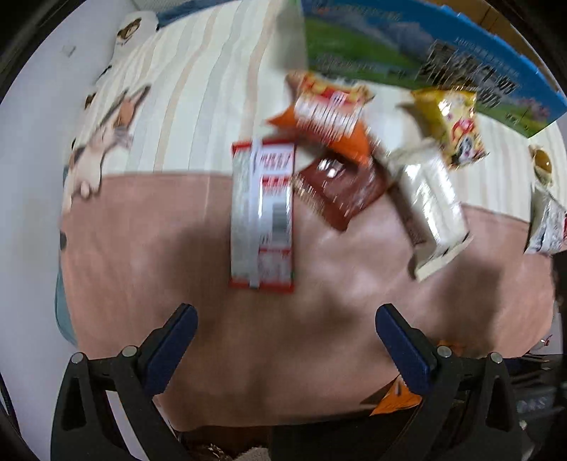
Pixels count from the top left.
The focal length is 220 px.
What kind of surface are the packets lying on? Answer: They're on a pinkish-brown and white fabric with a striped area and a cartoon animal print.
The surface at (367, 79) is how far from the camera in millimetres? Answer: 177 mm.
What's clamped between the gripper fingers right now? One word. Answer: Nothing
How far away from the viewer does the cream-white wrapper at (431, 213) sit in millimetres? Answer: 155 mm.
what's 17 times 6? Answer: 17 times 6 is 102.
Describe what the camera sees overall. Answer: Several small packaged items in red, orange, brown, yellow and white wrappers are scattered on a patterned cloth. Part of a blue and green box is at the top. Two black gripper fingers reach in from the bottom, and there's an orange item low in the frame by the right finger.
